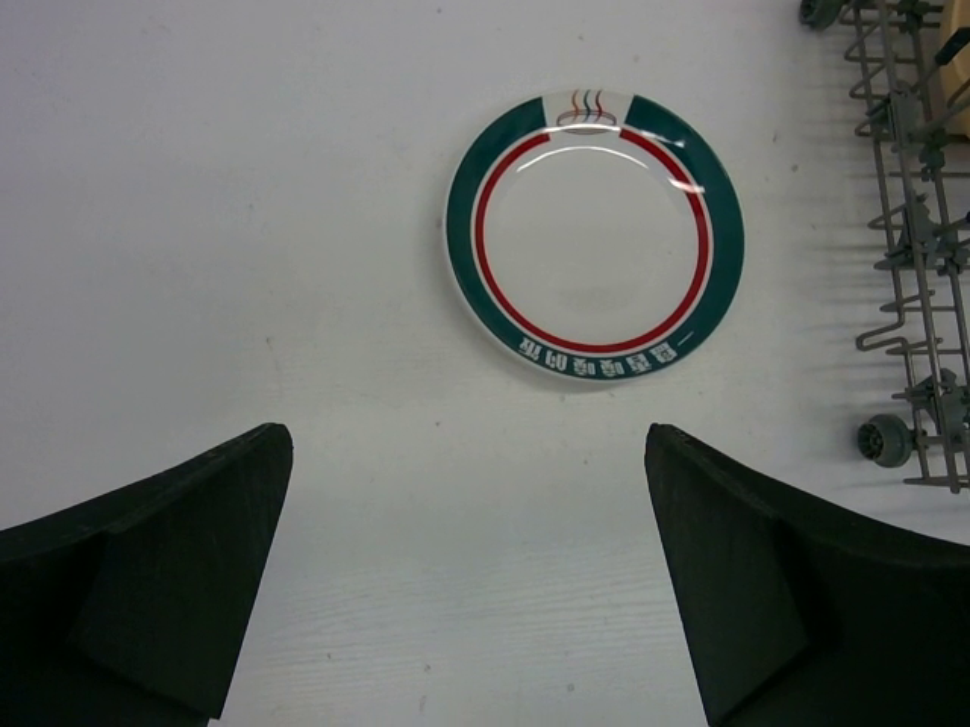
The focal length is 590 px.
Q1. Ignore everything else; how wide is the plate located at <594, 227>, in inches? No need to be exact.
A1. 8

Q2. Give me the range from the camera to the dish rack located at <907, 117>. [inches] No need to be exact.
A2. 14

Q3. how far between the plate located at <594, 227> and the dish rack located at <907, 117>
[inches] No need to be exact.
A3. 8

